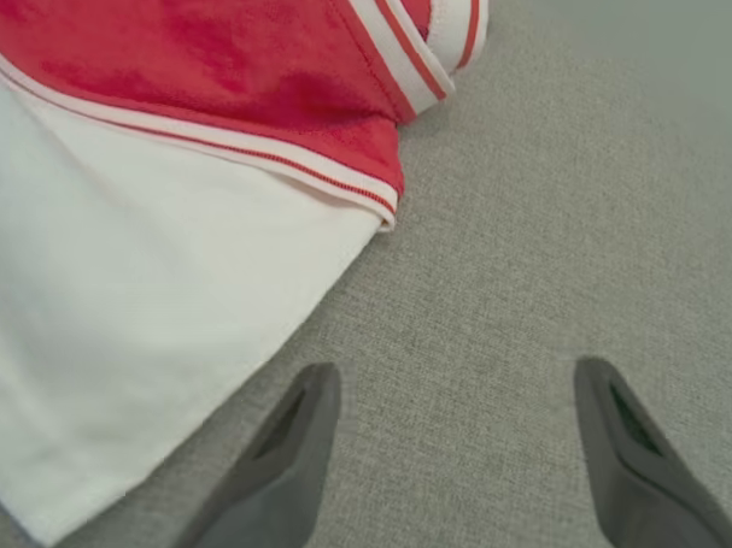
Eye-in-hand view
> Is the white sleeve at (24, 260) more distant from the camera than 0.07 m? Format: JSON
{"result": true}
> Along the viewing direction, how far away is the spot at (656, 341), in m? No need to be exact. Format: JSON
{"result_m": 0.22}
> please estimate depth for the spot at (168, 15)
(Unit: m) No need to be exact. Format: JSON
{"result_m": 0.21}
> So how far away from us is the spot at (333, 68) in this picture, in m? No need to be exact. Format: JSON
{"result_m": 0.21}
